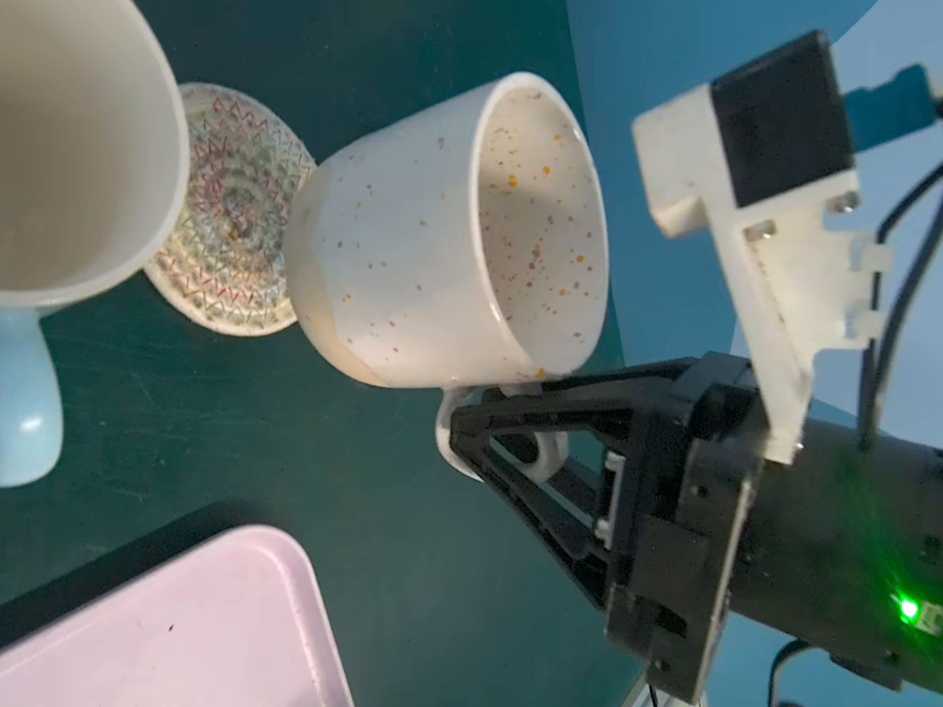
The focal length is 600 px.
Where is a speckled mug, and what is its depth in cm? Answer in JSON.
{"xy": [405, 252], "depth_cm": 18.0}
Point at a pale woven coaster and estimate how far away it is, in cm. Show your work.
Pixel: (236, 207)
Edge pixels: (213, 330), (258, 101)
Span in the image = sqrt((258 - 213)**2 + (330 - 101)**2) = 233 px
Physical span ~ 10.6 cm
Distance from the camera = focal length * physical span / span in the image = 600 * 10.6 / 233 = 27.3 cm
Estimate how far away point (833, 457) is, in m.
0.15
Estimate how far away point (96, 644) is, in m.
0.22
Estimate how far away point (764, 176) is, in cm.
14.3
